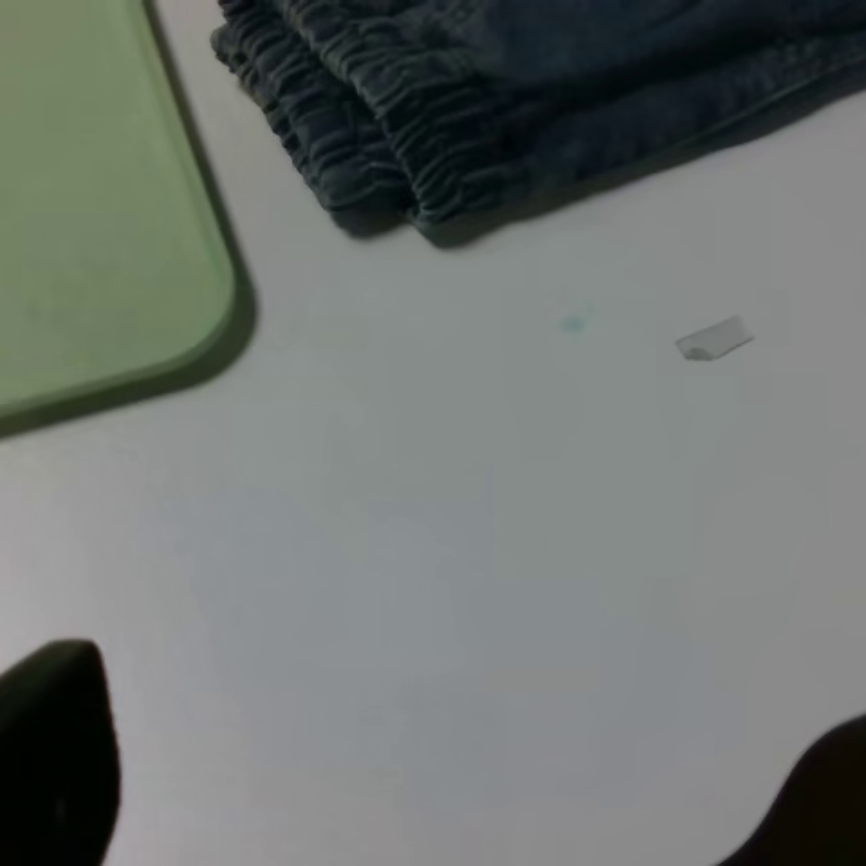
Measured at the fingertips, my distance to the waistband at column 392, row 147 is 26.6 centimeters.
